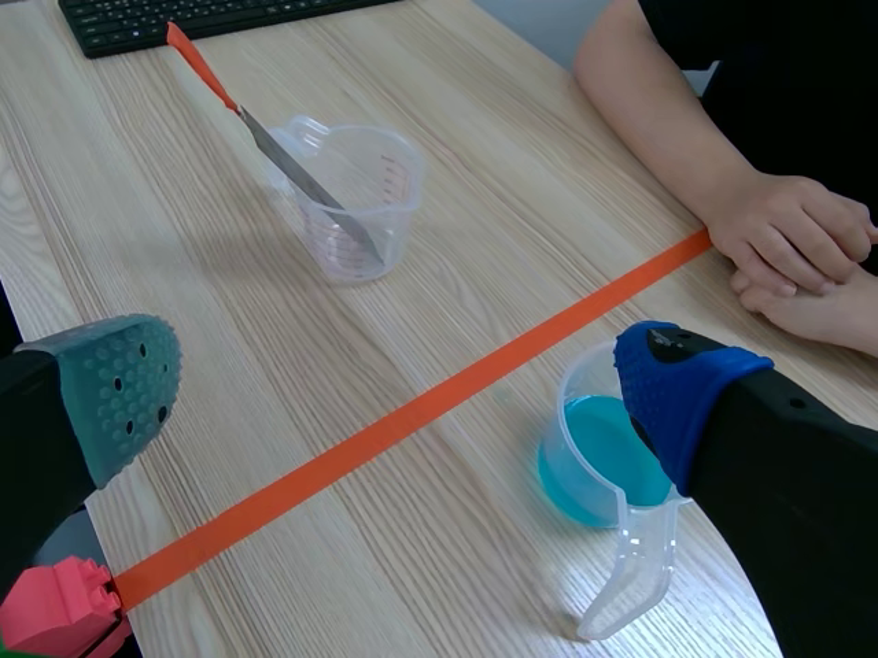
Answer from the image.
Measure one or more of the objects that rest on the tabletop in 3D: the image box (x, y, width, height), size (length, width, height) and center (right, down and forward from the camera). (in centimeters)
1. clear plastic measuring cup: [538, 343, 148, 297], [13.4, 7.7, 8.6], [10.0, 9.0, 30.0] cm
2. clear plastic measuring cup: [269, 117, 156, 165], [10.6, 9.3, 8.7], [-6.8, -8.7, 40.2] cm

